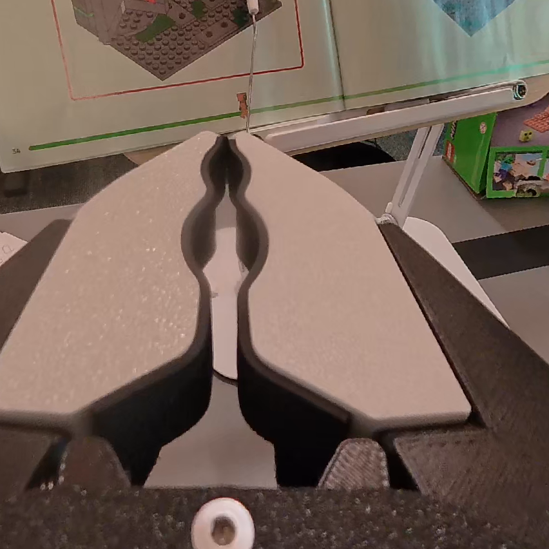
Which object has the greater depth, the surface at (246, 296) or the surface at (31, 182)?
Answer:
the surface at (31, 182)
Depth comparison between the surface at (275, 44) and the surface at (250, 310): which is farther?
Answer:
the surface at (275, 44)
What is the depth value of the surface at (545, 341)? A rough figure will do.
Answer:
~0.41 m
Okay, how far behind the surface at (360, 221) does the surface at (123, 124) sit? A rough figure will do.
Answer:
~0.16 m
